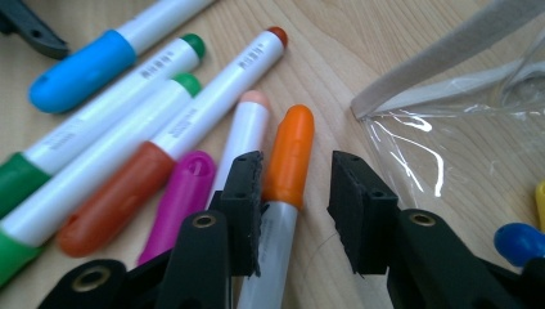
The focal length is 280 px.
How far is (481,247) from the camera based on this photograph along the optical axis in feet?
0.389

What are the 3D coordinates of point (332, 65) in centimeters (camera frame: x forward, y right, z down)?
(15.5, 3.3, -5.0)

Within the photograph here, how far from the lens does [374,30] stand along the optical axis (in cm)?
17.0

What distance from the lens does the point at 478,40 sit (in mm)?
79

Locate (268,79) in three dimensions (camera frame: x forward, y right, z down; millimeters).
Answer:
(147, -2, -40)

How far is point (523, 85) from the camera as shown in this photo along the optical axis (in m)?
0.160

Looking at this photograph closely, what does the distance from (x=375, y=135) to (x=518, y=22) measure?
0.236ft

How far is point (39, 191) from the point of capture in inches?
3.91

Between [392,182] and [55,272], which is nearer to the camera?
[55,272]

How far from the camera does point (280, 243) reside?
0.323 ft

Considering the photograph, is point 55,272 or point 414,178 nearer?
point 55,272

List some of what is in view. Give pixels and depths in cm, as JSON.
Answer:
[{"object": "orange marker", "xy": [288, 160], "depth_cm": 11.2}, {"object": "magenta marker", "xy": [180, 193], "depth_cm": 10.2}]

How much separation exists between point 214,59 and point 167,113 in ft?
0.154

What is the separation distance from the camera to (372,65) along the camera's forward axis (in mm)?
158

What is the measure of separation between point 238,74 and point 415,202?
0.100 metres

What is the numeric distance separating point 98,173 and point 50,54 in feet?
0.223

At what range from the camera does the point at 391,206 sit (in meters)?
0.067

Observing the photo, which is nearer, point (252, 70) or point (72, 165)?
point (72, 165)
